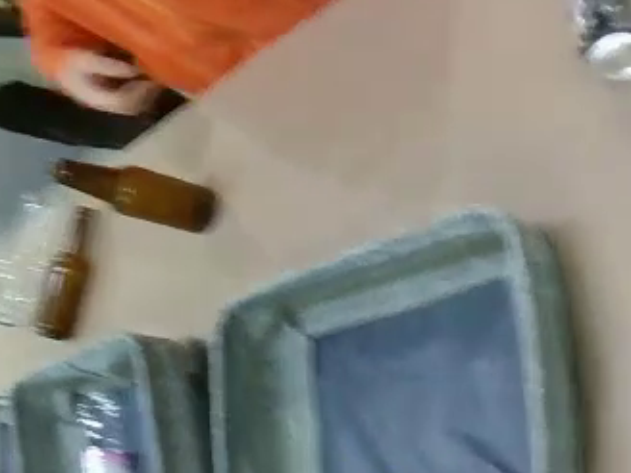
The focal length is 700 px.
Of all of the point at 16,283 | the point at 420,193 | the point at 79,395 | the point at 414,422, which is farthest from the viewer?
the point at 16,283

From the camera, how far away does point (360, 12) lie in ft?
2.226

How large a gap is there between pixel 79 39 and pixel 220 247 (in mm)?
333

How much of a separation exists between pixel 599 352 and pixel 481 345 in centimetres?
9.2

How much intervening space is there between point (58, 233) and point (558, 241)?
30.78 inches

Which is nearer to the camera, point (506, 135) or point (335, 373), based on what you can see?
point (506, 135)

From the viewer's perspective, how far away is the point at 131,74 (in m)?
0.844

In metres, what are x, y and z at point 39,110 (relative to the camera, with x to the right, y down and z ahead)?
(-0.556, -0.268, 1.328)

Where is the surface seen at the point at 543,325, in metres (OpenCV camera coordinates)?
(0.142, 0.052, 0.412)

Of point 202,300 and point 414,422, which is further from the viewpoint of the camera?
point 202,300

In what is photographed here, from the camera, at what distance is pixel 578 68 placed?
504 millimetres

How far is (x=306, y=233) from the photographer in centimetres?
66.7

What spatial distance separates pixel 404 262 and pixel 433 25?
231 mm

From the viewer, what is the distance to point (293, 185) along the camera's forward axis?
692 millimetres

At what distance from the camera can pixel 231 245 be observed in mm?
740

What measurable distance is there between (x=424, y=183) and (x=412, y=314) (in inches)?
4.40

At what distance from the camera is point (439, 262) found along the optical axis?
52.3 centimetres

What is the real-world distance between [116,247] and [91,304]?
9.3cm

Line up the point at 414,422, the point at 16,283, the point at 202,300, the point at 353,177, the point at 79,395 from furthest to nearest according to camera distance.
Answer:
the point at 16,283 > the point at 79,395 > the point at 202,300 > the point at 353,177 > the point at 414,422

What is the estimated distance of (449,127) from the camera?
22.77 inches

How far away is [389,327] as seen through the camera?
568mm

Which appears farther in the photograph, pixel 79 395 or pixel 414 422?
pixel 79 395

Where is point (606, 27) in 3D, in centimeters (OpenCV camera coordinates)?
(20.4, -14.6, 44.0)
